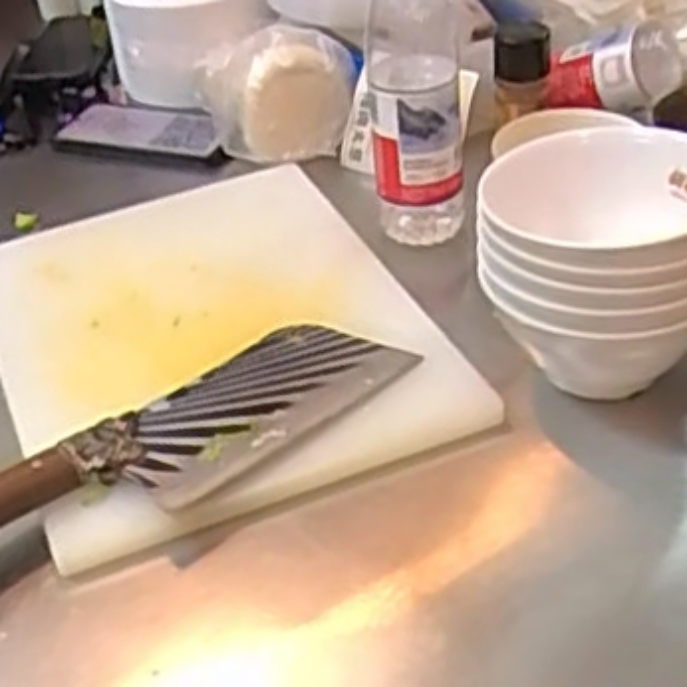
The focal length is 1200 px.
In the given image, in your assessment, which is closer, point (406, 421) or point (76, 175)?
point (406, 421)

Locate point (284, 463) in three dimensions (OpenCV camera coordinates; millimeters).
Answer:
(-33, 67, 675)

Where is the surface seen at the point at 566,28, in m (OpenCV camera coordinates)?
(0.195, -0.275, 1.038)

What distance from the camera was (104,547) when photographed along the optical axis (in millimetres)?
642

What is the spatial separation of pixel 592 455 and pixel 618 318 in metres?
0.093

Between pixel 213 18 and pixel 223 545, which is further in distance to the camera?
pixel 213 18

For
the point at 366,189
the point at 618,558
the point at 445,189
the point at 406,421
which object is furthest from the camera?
the point at 366,189

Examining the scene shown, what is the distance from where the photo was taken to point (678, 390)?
802 millimetres

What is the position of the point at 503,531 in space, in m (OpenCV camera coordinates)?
(0.084, 0.099, 0.643)

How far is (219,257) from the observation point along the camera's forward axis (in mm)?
880

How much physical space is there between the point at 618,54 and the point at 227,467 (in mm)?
471

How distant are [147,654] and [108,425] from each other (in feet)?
0.489

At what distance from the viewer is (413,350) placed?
74.9 centimetres

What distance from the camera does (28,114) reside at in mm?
1127

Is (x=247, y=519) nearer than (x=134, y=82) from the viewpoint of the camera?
Yes

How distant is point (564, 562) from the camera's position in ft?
2.031

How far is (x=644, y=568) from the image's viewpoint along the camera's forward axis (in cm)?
62.4

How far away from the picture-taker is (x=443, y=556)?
629mm

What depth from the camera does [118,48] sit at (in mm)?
1121

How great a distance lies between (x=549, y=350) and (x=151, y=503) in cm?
23.7

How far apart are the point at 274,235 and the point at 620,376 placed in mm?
310

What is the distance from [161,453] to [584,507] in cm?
23.4

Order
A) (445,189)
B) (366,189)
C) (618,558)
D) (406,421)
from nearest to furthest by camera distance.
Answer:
(618,558), (406,421), (445,189), (366,189)
